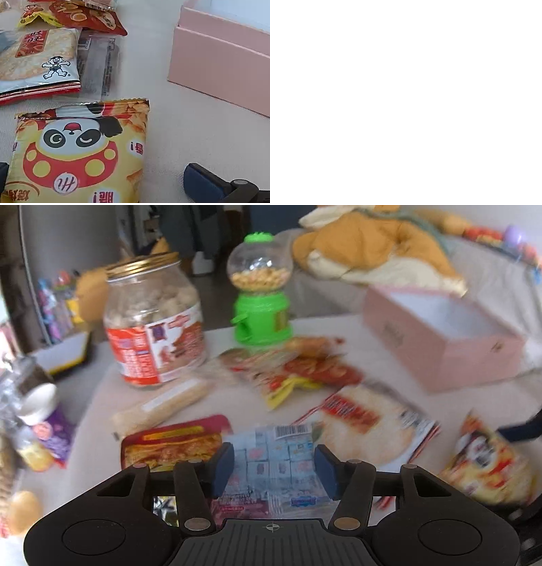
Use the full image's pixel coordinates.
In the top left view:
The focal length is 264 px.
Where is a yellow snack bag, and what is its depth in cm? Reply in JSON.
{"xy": [78, 171], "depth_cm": 12.5}
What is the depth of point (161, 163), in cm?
15.8
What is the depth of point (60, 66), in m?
0.19
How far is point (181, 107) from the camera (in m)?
0.19
